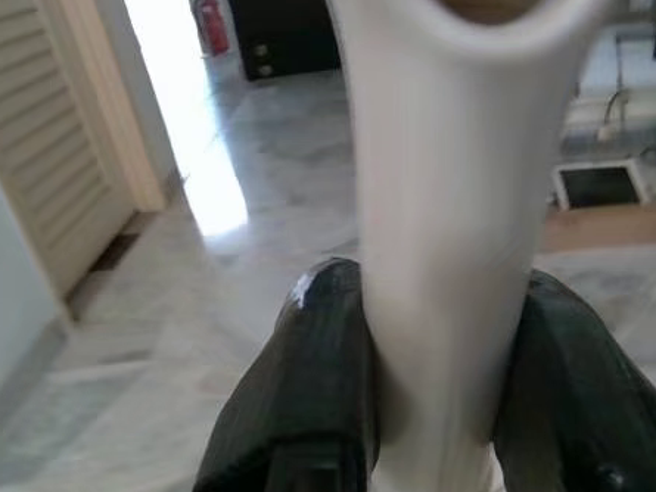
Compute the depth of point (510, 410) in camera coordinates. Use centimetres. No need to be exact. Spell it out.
eight centimetres
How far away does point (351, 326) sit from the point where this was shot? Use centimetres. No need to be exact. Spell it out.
seven centimetres
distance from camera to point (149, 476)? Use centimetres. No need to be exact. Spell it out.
one hundred two centimetres
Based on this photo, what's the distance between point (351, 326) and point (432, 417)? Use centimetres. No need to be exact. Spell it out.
two centimetres
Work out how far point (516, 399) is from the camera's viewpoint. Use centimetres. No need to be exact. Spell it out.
eight centimetres
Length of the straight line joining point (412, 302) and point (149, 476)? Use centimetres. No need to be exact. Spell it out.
one hundred seven centimetres
